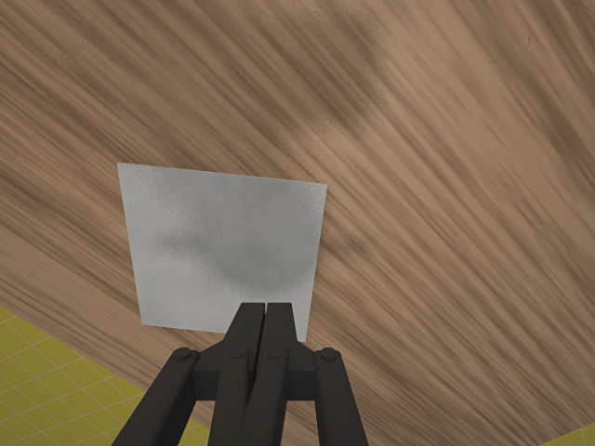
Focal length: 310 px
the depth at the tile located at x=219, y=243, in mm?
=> Somewhere near 169 mm.
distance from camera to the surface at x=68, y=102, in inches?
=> It's 5.7 in away.
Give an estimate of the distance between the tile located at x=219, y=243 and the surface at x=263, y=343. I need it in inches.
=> About 3.3 in apart.
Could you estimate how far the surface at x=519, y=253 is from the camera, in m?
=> It's about 0.165 m away.
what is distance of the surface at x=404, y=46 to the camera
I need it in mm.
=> About 128 mm.
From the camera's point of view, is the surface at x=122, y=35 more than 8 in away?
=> No
